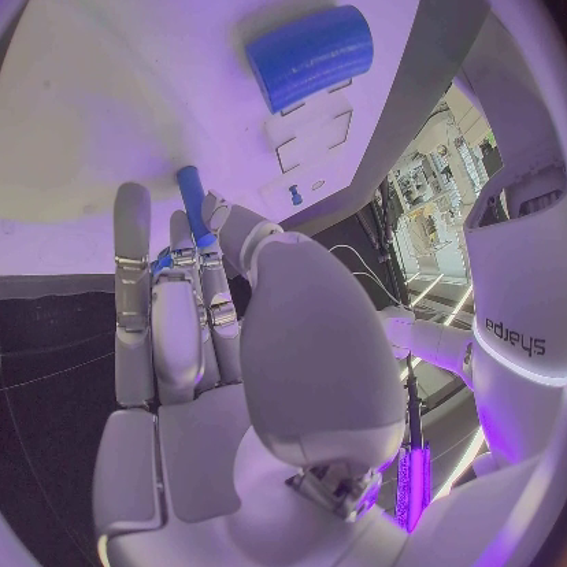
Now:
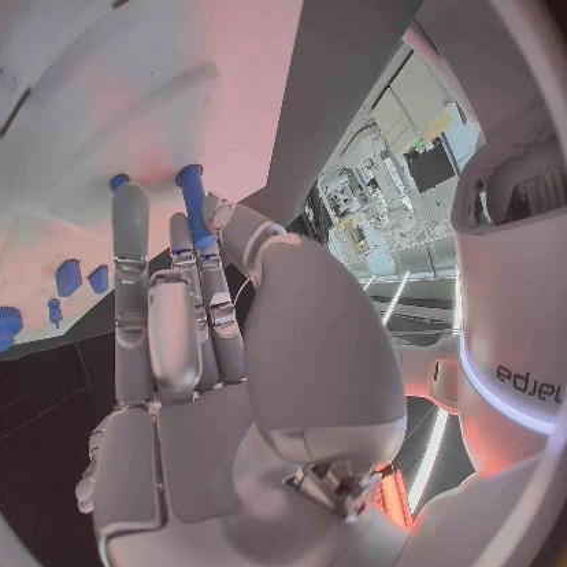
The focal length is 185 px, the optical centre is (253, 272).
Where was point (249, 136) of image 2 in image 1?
[347, 162]
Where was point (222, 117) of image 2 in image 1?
[338, 158]
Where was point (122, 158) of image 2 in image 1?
[297, 175]
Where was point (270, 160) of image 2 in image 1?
[355, 171]
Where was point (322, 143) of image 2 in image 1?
[389, 157]
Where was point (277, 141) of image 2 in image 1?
[360, 162]
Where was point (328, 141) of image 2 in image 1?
[393, 155]
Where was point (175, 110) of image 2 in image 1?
[322, 159]
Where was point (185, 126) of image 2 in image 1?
[323, 163]
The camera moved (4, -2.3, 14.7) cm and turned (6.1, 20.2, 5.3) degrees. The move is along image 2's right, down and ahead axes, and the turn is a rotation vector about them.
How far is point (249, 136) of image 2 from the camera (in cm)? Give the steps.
In image 1: (347, 162)
Lens distortion: too large to triangulate
Depth by eye ≈ 13.7 cm
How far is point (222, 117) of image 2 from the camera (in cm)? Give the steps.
In image 1: (338, 158)
Lens distortion: too large to triangulate
Depth by eye ≈ 10.4 cm
